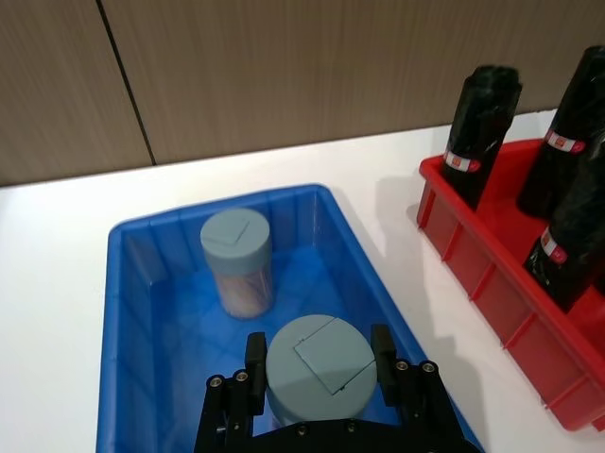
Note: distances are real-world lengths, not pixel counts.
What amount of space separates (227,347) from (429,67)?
16.55 inches

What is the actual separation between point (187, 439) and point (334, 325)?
0.471 feet

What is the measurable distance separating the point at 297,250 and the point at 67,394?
0.698 ft

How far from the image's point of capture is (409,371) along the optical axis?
0.159m

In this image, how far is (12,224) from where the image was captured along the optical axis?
394 mm

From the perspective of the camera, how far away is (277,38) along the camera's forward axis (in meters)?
0.409

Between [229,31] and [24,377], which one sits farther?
[229,31]

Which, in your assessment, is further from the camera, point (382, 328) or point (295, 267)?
point (295, 267)

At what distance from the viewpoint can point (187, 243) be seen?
319 mm

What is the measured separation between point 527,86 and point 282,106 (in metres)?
0.368

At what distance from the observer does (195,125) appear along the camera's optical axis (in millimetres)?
452

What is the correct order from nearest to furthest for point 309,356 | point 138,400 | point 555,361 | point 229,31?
point 309,356
point 138,400
point 555,361
point 229,31

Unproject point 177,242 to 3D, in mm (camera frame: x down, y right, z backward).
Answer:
(18, -107, -314)

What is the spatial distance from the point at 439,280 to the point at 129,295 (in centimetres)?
26.2

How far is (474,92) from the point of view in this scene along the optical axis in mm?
279

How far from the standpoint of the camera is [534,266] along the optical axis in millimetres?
260

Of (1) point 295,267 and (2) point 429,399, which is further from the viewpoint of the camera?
(1) point 295,267

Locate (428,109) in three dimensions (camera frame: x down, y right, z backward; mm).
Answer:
(-158, 177, -528)

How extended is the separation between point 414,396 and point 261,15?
385 mm

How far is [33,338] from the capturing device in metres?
0.300

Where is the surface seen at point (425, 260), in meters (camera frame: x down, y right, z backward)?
(0.038, 0.119, -0.364)

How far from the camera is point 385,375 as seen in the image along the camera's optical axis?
0.160 m

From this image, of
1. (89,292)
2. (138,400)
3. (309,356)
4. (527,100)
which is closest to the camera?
(309,356)
